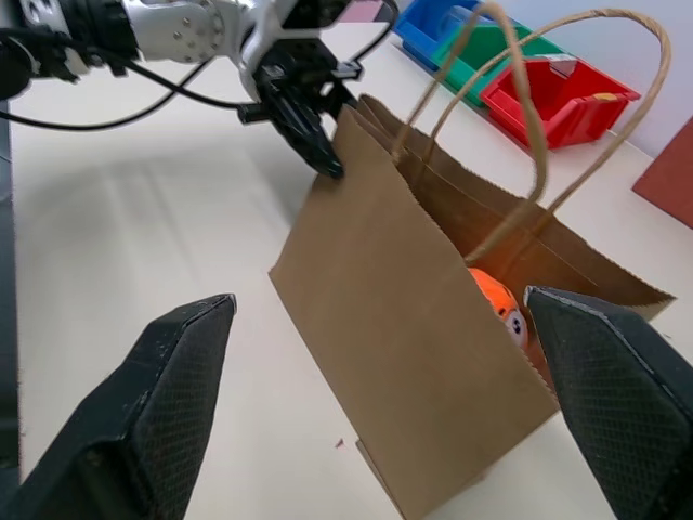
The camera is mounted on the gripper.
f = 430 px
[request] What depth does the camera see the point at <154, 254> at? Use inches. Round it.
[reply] 13
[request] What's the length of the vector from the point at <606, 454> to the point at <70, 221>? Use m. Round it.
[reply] 0.38
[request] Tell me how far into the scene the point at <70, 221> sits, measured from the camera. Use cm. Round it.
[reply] 34
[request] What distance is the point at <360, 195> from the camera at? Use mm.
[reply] 250
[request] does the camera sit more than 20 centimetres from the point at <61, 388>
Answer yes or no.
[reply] yes
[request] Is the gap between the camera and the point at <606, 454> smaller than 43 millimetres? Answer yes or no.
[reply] no
